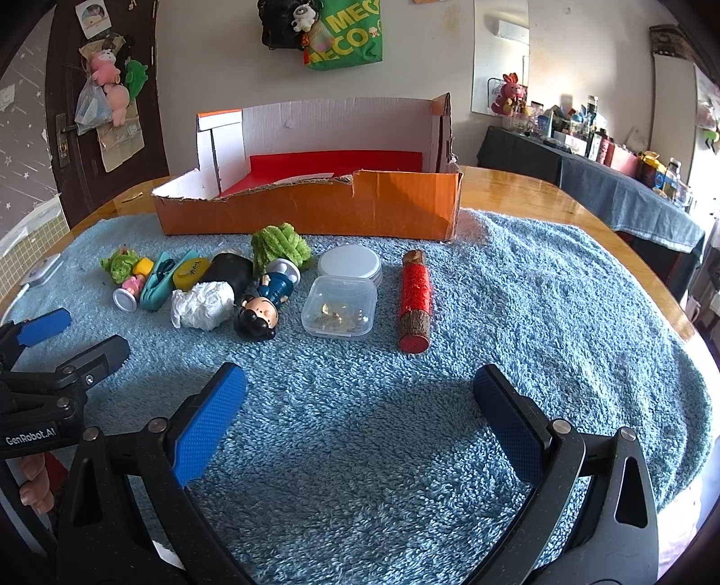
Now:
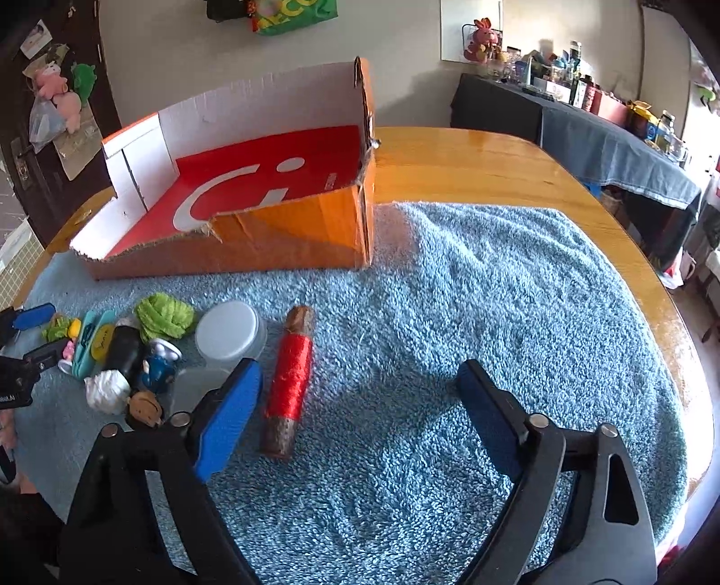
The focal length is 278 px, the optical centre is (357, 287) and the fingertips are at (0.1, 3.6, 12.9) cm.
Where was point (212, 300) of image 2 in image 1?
[323, 249]
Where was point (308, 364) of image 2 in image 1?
[430, 284]
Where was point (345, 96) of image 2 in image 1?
[418, 126]
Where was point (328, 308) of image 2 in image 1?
[429, 261]
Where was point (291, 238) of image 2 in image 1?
[405, 206]
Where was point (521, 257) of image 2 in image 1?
[556, 250]
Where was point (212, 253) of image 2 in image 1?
[318, 219]
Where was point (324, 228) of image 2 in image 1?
[434, 201]
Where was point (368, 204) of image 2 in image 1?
[460, 193]
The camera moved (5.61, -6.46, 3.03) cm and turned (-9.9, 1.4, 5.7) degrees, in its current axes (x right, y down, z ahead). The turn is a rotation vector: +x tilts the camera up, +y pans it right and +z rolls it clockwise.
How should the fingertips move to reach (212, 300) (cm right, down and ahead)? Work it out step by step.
In image 1: (323, 249)
Lens distortion: large, but it mostly cancels out here
Corrected for the turn = (323, 249) rotated by (9.9, -1.4, -5.7) degrees = (308, 202)
Shift in y = 202 - 300 = -98 px
Pixels from centre = 202 - 287 = -85 px
Depth = (focal length * move down - pixels from centre * move ahead) / shift = (278 * (-6.46) - (-85) * 3.03) / (-98) = (-1795.88 - (-257.55)) / (-98) = -1538.33 / (-98) = 15.7 cm
Right of the camera: about -9.1 cm
Down from the camera: about 0.8 cm
From the fingertips = (right, down, depth) - fingertips = (-9.1, 0.8, 15.7) - (0.1, 3.6, 12.9) = (-9.2, -2.8, 2.8) cm
Would closing now pinch that exact spot? no
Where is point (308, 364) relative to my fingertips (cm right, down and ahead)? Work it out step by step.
In image 1: (430, 284)
Lens distortion: small
Corrected for the turn = (430, 284) rotated by (9.9, -1.4, -5.7) degrees = (421, 229)
Shift in y = 229 - 364 = -135 px
Pixels from centre = 229 - 287 = -58 px
Depth = (focal length * move down - pixels from centre * move ahead) / shift = (278 * (-6.46) - (-58) * 3.03) / (-135) = (-1795.88 - (-175.74)) / (-135) = -1620.14 / (-135) = 12.0 cm
Right of the camera: about -2.2 cm
Down from the camera: about 3.5 cm
From the fingertips = (right, down, depth) - fingertips = (-2.2, 3.5, 12.0) - (0.1, 3.6, 12.9) = (-2.3, -0.1, -0.9) cm
Would closing now pinch that exact spot? maybe
